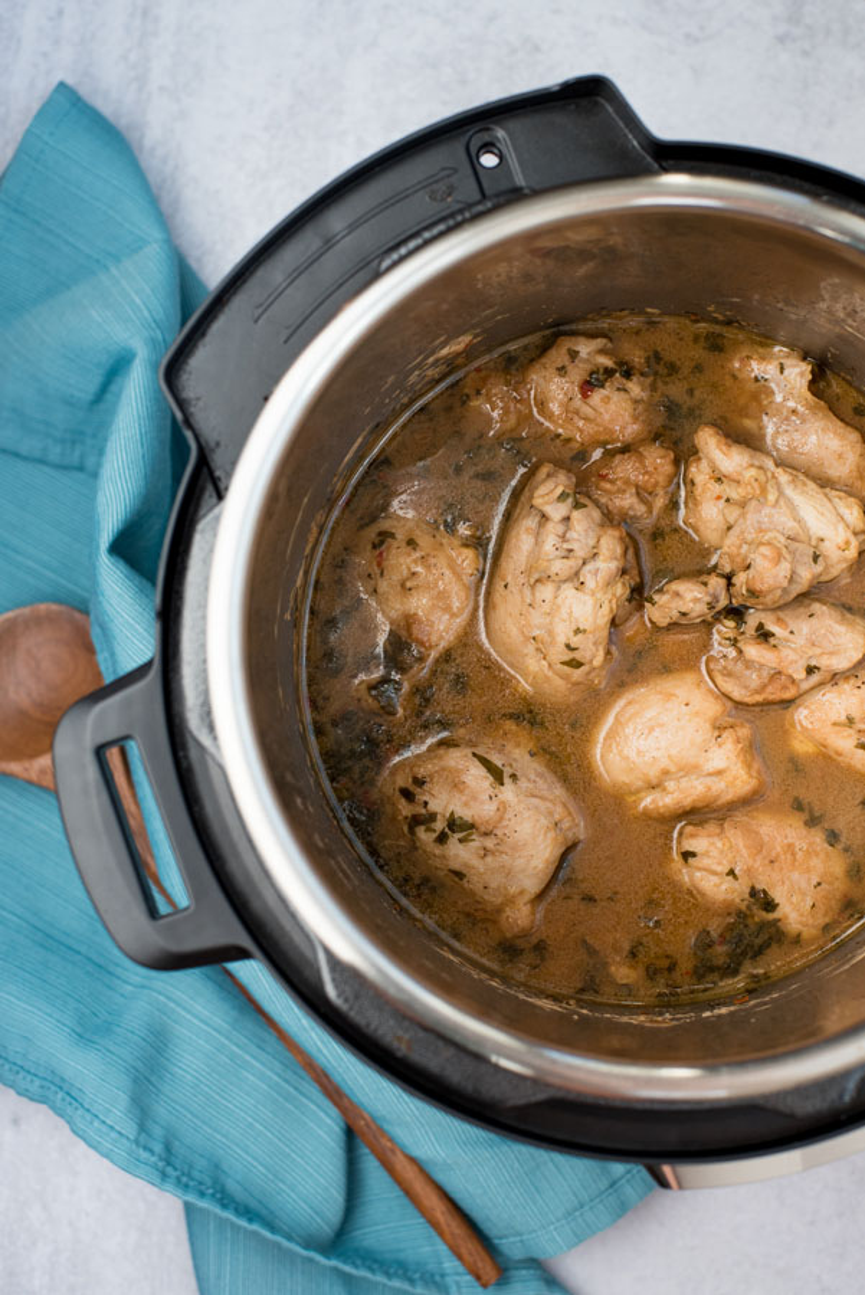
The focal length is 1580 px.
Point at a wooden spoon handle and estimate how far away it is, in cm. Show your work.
Position in the image: (333, 1092)
Opposite edges: (108, 751), (492, 1282)
Apparent size = sqrt((492 - 108)^2 + (1282 - 751)^2) = 655 px
True size: about 24.5 cm
Distance from the camera = focal length * true size / apparent size = 1580 * 24.5 / 655 = 59.1 cm
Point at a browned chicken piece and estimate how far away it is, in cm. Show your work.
Position in the image: (556, 587)
Opposite edges: (553, 700), (562, 469)
Apparent size = sqrt((562 - 553)^2 + (700 - 469)^2) = 231 px
True size: about 7.7 cm
Distance from the camera = focal length * true size / apparent size = 1580 * 7.7 / 231 = 52.7 cm
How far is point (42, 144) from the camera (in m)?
0.60
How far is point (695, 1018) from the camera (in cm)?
54.1
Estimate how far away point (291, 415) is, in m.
0.46
